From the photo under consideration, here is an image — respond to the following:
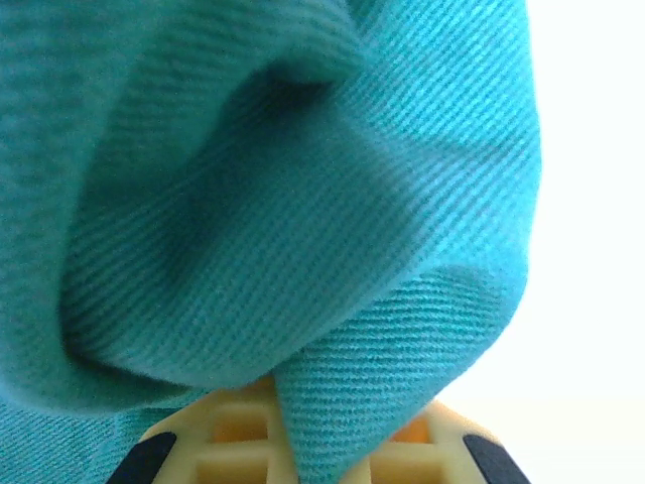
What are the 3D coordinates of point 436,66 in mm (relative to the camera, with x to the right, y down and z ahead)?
(19, -28, 62)

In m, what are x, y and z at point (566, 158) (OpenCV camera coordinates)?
(0.051, -0.018, 0.080)

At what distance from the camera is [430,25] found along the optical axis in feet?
0.206

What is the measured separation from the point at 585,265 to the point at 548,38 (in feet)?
0.154

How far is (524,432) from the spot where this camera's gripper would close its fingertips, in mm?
51

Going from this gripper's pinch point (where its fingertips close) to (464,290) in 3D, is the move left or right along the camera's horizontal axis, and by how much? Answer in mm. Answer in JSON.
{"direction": "right", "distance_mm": 21}

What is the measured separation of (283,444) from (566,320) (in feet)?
0.223

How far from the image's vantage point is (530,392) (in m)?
0.093

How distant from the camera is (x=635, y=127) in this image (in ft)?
0.252

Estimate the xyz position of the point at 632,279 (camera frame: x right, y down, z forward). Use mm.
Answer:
(67, 7, 83)

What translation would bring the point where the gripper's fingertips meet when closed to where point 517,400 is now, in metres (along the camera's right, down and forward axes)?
(0.047, 0.003, 0.000)

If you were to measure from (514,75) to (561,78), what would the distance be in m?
0.025

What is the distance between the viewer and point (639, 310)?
8.5cm

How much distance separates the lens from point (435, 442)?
0.061m

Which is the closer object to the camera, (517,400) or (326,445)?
(326,445)

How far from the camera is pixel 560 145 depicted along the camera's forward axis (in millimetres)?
80

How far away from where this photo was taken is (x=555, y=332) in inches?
3.49

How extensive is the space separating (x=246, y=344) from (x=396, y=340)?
0.072 feet

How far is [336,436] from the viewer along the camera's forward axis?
5.6 centimetres

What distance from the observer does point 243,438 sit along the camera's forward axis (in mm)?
71

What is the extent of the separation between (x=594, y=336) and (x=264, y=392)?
7.3cm

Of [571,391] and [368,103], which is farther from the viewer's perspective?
[571,391]

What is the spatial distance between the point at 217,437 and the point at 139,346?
0.066 feet

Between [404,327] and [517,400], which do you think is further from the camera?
[517,400]
